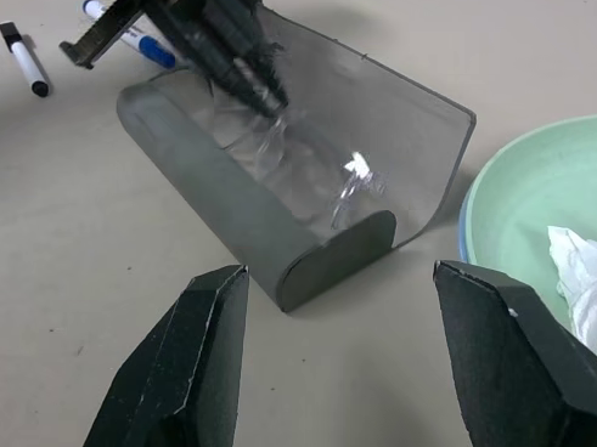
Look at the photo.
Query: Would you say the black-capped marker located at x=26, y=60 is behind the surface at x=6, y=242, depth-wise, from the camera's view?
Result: yes
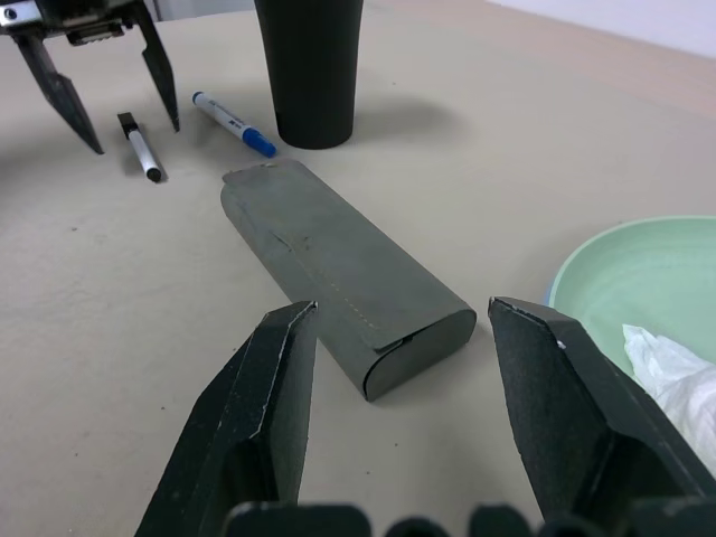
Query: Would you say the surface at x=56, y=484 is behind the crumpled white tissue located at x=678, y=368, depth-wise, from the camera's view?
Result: no
